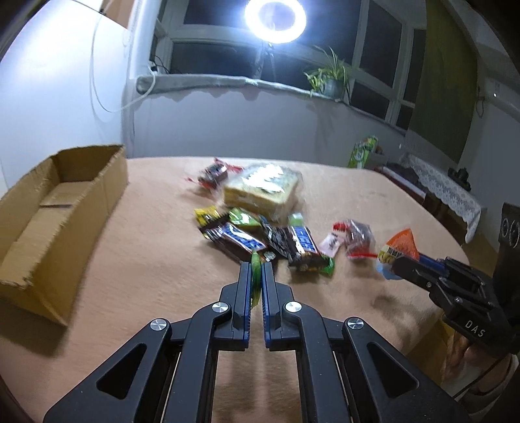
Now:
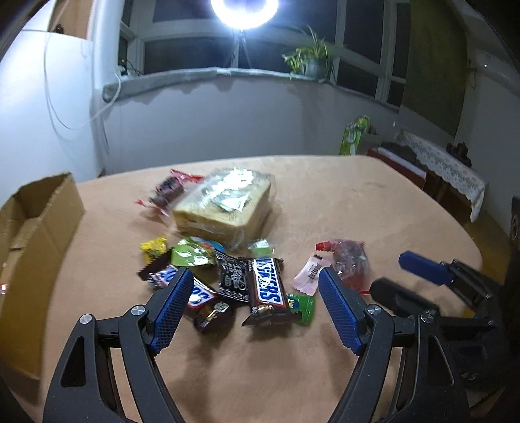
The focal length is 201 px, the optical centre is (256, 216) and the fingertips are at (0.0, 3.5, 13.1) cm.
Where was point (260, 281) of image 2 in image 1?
[299, 238]
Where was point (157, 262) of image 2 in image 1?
[213, 223]
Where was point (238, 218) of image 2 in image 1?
[280, 197]
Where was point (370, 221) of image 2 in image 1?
[372, 218]
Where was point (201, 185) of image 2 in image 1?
[244, 173]
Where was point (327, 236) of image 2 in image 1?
[339, 223]
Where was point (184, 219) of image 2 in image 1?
[235, 194]
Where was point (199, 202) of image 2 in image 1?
[246, 183]
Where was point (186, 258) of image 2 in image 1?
[242, 220]
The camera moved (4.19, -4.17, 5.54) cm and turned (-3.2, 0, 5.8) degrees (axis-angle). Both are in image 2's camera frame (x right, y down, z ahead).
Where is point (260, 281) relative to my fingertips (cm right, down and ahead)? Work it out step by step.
Match in image 1: (299, 238)
Lens distortion: small
Corrected for the turn = (299, 238) rotated by (3.2, 0, -5.8) degrees = (300, 222)
Parallax in y = 222 - 281 = -59 px
Pixels from centre = 222 - 216 = 6 px
Depth = (focal length · move down - pixels from centre · move ahead) / parallax = (201 · (-4.17) - 6 · 5.54) / (-59) = (-838.17 - 33.24) / (-59) = -871.41 / (-59) = 14.8 cm
Right of the camera ≈ 0.3 cm
Down from the camera ≈ 5.0 cm
Offset = (right, down, depth) - fingertips = (0.3, 5.0, 14.8) - (0.0, 3.5, 13.1) = (0.3, 1.5, 1.7) cm
Is that point where the fingertips would close? no
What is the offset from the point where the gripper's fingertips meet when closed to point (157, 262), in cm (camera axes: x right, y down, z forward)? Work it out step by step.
Match in image 1: (213, 223)
Lens distortion: too large to triangulate
Depth ≈ 15.4 cm
Right of the camera ≈ -8.5 cm
Down from the camera ≈ 4.0 cm
Offset = (right, down, depth) - fingertips = (-8.5, 4.0, 15.4) - (0.0, 3.5, 13.1) = (-8.5, 0.5, 2.3) cm
Is that point where the fingertips would close? no
